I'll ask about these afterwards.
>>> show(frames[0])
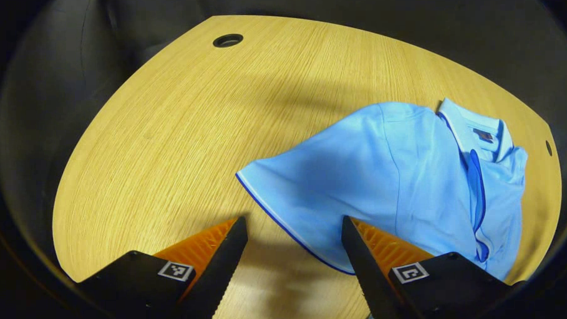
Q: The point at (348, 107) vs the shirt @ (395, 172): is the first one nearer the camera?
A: Nope.
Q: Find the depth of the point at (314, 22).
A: Somewhere near 31.8 cm.
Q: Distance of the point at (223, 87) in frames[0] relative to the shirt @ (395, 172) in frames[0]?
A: Around 22.9 cm, point to point.
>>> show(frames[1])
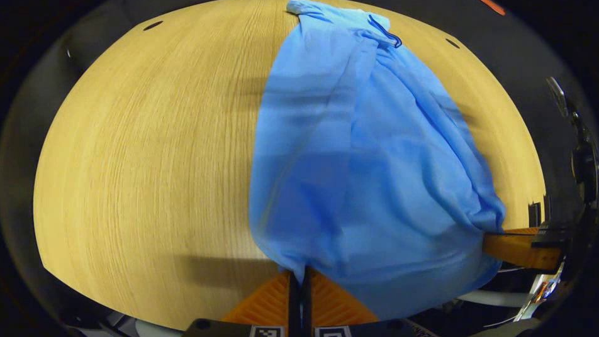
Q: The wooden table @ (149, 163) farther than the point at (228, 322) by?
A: 9.6 cm behind.
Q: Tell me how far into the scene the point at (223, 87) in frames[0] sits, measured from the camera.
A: About 23.3 cm from the camera.
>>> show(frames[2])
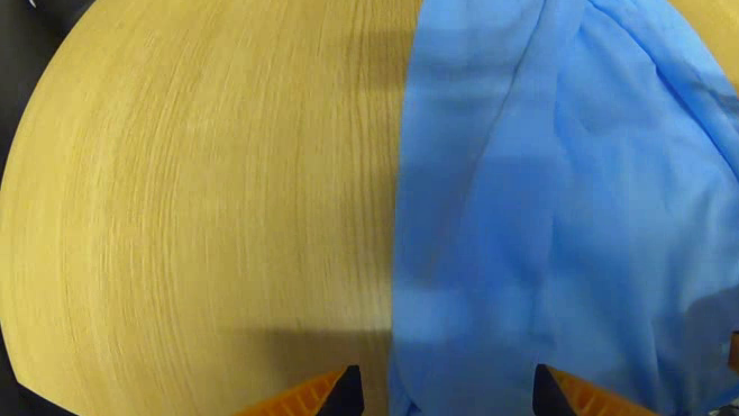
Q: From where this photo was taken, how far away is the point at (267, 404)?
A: I'd say 10.9 cm.
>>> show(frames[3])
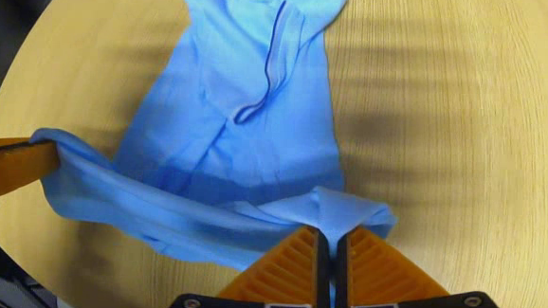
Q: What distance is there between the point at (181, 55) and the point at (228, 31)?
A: It's about 6.2 cm.
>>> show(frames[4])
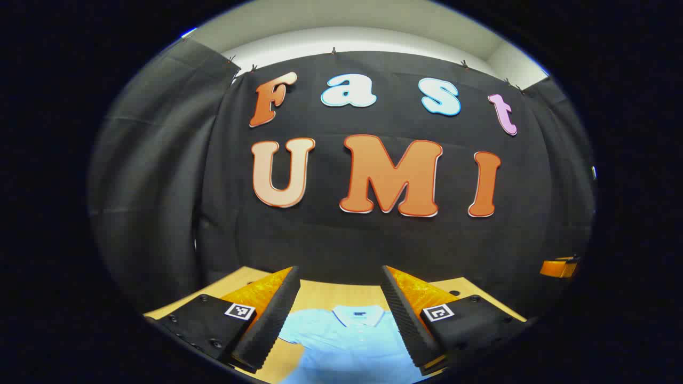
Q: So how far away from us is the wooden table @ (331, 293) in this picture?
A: It's 53.7 cm away.
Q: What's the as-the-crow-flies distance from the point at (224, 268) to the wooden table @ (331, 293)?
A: Around 57.1 cm, point to point.
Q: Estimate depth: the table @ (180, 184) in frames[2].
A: About 21.1 cm from the camera.
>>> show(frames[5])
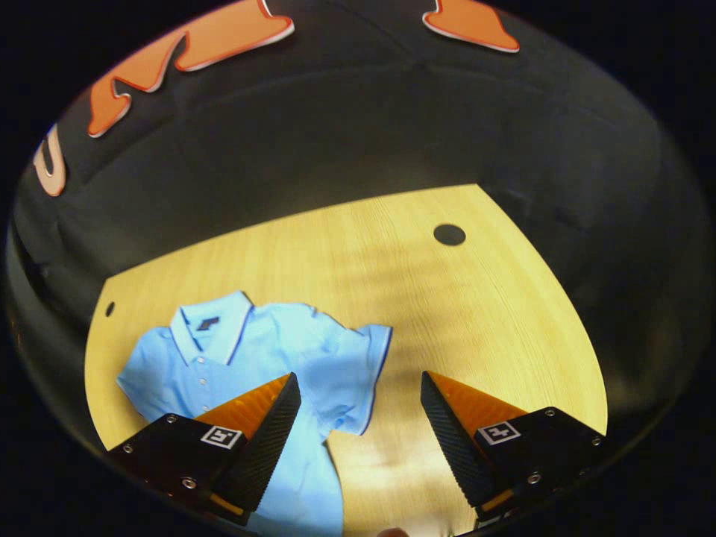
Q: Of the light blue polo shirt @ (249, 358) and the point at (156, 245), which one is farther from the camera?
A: The point at (156, 245) lies farther out.
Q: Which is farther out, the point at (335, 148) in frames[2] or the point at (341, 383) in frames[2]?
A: The point at (335, 148) in frames[2], by depth.
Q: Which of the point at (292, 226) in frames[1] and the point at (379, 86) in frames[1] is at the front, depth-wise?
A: The point at (292, 226) in frames[1] is the nearer one.
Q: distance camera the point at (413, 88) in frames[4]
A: Somewhere near 54.6 cm.
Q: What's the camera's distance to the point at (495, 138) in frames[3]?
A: It's about 21.3 cm away.
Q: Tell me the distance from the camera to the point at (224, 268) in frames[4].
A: 65.1 cm.
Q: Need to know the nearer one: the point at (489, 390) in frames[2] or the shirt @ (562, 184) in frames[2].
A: The point at (489, 390) in frames[2] sits closer.
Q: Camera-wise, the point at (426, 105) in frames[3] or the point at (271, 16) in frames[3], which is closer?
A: The point at (426, 105) in frames[3], it seems.
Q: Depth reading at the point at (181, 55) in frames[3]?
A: About 30.8 cm from the camera.
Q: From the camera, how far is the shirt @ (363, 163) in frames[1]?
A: About 16.3 cm from the camera.
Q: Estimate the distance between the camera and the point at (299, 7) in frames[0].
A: It's roughly 29.6 cm from the lens.
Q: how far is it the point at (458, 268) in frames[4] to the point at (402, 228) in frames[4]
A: Approximately 39.6 cm.
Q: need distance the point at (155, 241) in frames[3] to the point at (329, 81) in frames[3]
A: About 22.7 cm.
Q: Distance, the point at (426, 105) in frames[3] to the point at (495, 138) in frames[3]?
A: About 7.3 cm.
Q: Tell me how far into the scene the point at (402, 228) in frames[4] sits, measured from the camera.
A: About 61.7 cm.
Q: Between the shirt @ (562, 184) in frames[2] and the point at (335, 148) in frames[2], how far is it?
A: Best guess: 12.6 cm.
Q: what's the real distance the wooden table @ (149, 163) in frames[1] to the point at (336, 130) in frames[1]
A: ~18.0 cm
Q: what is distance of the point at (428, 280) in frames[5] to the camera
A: Its depth is about 31.2 cm.
